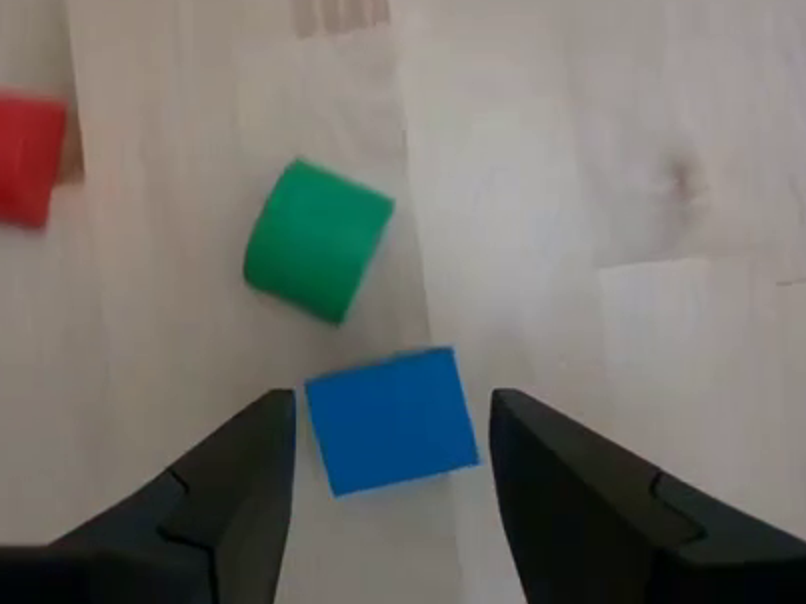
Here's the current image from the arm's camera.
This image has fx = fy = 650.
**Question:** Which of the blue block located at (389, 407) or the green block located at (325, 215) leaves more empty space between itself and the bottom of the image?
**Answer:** The green block

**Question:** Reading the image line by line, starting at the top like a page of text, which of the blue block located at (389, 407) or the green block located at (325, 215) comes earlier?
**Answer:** The green block

